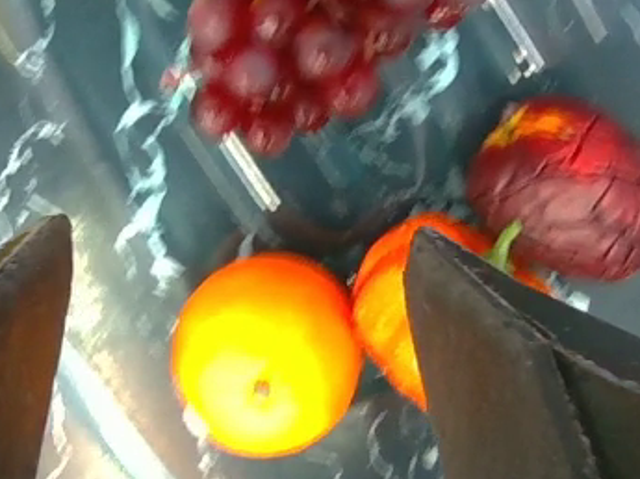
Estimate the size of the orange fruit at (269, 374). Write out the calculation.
Actual span ≈ 7.4 cm
Edges: (240, 261), (290, 453)
Span in pixels = √((290 - 240)² + (453 - 261)²) = 198 px
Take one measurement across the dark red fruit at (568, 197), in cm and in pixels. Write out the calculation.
Actual span ≈ 5.8 cm
Edges: (516, 257), (626, 132)
Span in pixels = √((626 - 516)² + (257 - 132)²) = 167 px
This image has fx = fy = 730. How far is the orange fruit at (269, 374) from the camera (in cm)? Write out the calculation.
Distance = focal length × actual span / span in pixels = 730 × 7.4 / 198 = 27.3 cm
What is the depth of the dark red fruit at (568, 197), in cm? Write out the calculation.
Distance = focal length × actual span / span in pixels = 730 × 5.8 / 167 = 25.4 cm
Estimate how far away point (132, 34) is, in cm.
32.1
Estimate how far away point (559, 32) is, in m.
0.303
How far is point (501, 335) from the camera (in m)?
0.098
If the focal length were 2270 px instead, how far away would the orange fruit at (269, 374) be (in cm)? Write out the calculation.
Distance = focal length × actual span / span in pixels = 2270 × 7.4 / 198 = 84.8 cm
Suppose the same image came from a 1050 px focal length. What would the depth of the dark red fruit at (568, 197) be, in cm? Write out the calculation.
Distance = focal length × actual span / span in pixels = 1050 × 5.8 / 167 = 36.5 cm
